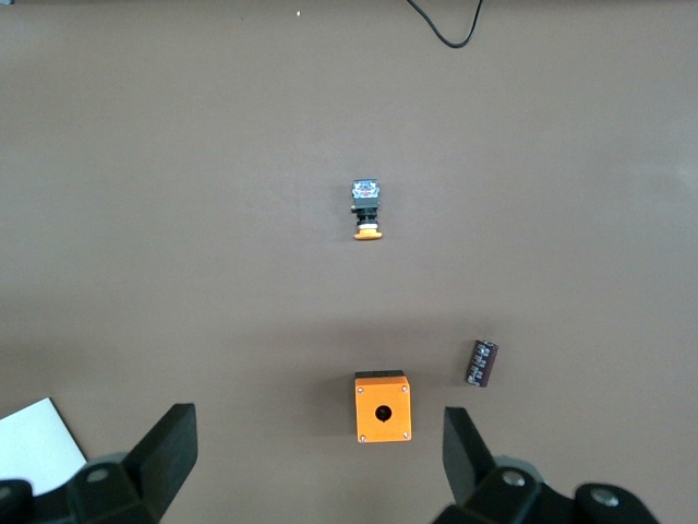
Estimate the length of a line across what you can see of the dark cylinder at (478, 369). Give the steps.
Actual size ≈ 6.5 cm
Edge pixels: (474, 385), (487, 341)
Size in the image = √((487 - 474)² + (385 - 341)²) = 46 px
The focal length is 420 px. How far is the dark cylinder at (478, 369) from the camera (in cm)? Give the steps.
Depth = focal length × actual size / size in the image = 420 × 6.5 / 46 = 59.3 cm
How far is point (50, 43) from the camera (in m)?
0.59
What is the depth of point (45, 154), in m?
0.60
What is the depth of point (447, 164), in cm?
60.3
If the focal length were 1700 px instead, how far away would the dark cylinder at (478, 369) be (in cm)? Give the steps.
Depth = focal length × actual size / size in the image = 1700 × 6.5 / 46 = 240.2 cm
